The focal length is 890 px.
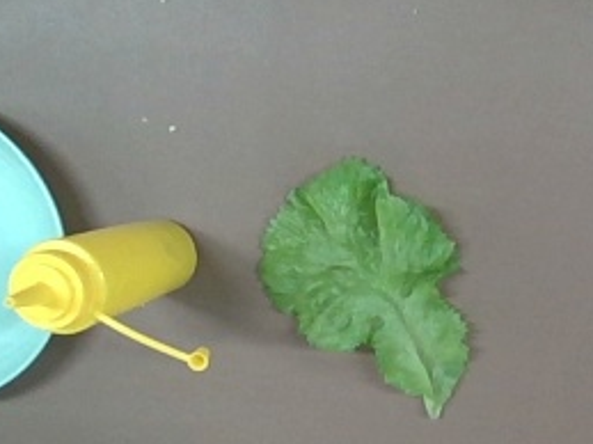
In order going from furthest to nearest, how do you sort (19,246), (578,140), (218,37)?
(19,246)
(218,37)
(578,140)

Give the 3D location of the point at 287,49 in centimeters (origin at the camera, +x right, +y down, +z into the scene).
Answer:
(-0.3, -10.5, 57.0)

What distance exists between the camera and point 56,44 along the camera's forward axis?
1.979 feet

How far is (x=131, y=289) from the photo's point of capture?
510 mm

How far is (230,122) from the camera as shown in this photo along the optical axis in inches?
22.92

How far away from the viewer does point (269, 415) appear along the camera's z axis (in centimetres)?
59.5

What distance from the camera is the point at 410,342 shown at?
55.4cm

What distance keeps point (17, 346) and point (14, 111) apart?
0.151 metres

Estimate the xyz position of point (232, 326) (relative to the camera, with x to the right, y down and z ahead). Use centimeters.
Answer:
(-4.1, 6.9, 59.5)

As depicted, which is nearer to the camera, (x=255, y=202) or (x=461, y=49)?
(x=461, y=49)

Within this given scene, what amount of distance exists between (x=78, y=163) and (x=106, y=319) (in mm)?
161

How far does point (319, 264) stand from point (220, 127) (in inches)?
4.16

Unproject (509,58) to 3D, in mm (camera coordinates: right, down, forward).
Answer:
(129, -100, 538)

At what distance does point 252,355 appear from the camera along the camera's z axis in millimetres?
594

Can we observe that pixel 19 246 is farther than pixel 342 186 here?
Yes

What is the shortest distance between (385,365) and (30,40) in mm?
301

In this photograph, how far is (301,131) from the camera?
0.572m

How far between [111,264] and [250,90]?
0.504 ft

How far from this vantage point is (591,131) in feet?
1.738

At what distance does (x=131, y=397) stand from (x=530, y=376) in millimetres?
267

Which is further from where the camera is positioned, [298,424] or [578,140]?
[298,424]

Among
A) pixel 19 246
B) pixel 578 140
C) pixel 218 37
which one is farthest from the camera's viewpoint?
pixel 19 246

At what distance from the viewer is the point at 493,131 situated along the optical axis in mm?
544
